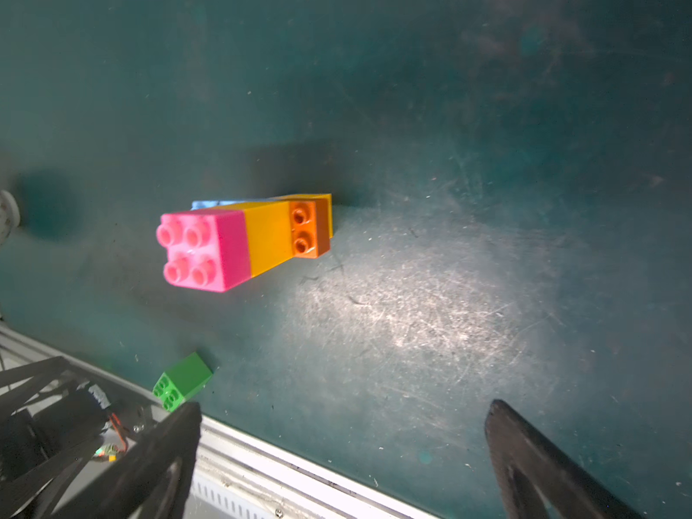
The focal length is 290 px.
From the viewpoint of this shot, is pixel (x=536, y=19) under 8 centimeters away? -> Nope
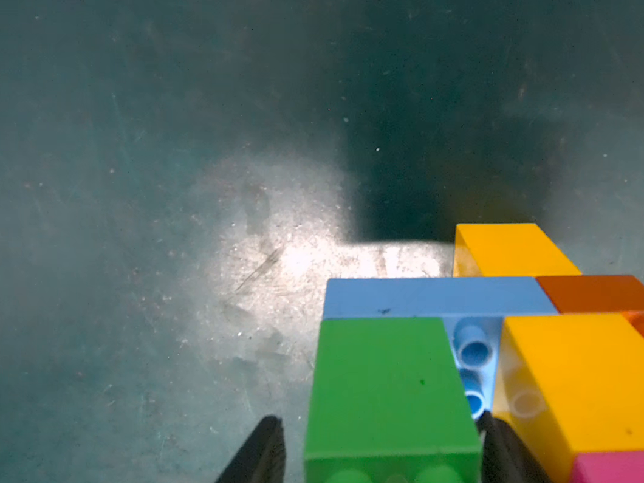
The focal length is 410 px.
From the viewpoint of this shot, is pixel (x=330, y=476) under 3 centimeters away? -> Nope
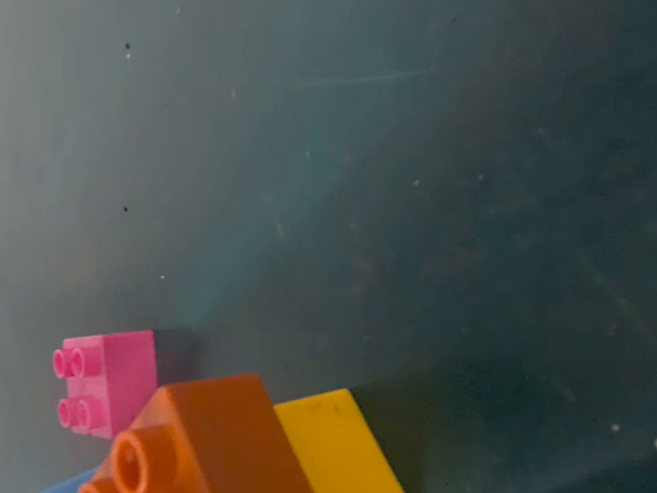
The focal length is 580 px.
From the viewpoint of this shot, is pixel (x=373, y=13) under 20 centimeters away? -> Yep
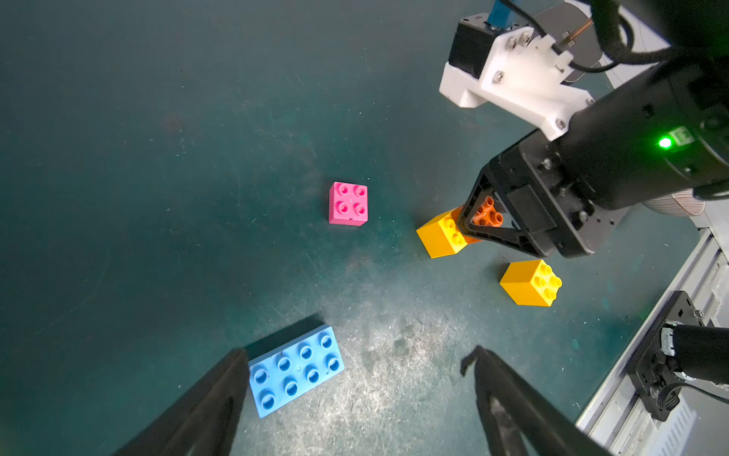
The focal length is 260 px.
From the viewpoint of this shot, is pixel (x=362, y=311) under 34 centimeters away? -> Yep
